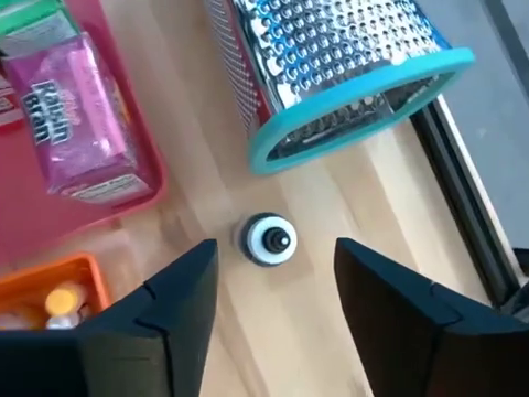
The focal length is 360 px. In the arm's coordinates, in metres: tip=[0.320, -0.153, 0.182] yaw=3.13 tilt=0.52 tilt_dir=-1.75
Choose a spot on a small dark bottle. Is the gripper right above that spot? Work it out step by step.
Small dark bottle: pixel (268, 240)
Where the gripper would land: (252, 254)
Error right in the picture ≈ 0.008 m
Error up in the picture ≈ 0.008 m
Picture right, in the arm's axes = (cos(yaw), sin(yaw)) = (cos(3.13), sin(3.13)) = (-1.000, 0.012)
Picture up, in the arm's axes = (-sin(yaw), cos(yaw)) = (-0.012, -1.000)
Move = error right × picture right + error up × picture up = 0.008 × (-1.000, 0.012) + 0.008 × (-0.012, -1.000) = (-0.008, -0.008) m
Target = tip + move = (0.320, -0.153) + (-0.008, -0.008) = (0.312, -0.161) m
Length of the move = √((-0.008)² + (-0.008)²) = 0.011 m
Lined up (within 0.02 m)? 0.011 < 0.02, so yes
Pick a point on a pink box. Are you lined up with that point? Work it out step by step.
Pink box: pixel (77, 127)
Where the gripper would land: (252, 254)
Error right in the picture ≈ -0.087 m
Error up in the picture ≈ 0.058 m
Picture right, in the arm's axes = (cos(yaw), sin(yaw)) = (cos(3.13), sin(3.13)) = (-1.000, 0.012)
Picture up, in the arm's axes = (-sin(yaw), cos(yaw)) = (-0.012, -1.000)
Move = error right × picture right + error up × picture up = -0.087 × (-1.000, 0.012) + 0.058 × (-0.012, -1.000) = (0.086, -0.059) m
Target = tip + move = (0.320, -0.153) + (0.086, -0.059) = (0.406, -0.212) m
Length of the move = √(0.086² + (-0.059)²) = 0.104 m
Lined up (within 0.02 m)? 0.104 ≥ 0.02, so no
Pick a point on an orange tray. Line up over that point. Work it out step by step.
Orange tray: pixel (4, 292)
Where the gripper would land: (252, 254)
Error right in the picture ≈ -0.160 m
Error up in the picture ≈ -0.027 m
Picture right, in the arm's axes = (cos(yaw), sin(yaw)) = (cos(3.13), sin(3.13)) = (-1.000, 0.012)
Picture up, in the arm's axes = (-sin(yaw), cos(yaw)) = (-0.012, -1.000)
Move = error right × picture right + error up × picture up = -0.160 × (-1.000, 0.012) + (-0.027) × (-0.012, -1.000) = (0.160, 0.025) m
Target = tip + move = (0.320, -0.153) + (0.160, 0.025) = (0.480, -0.128) m
Length of the move = √(0.160² + 0.025²) = 0.162 m
Lined up before moving (within 0.02 m)? 0.162 ≥ 0.02, so no
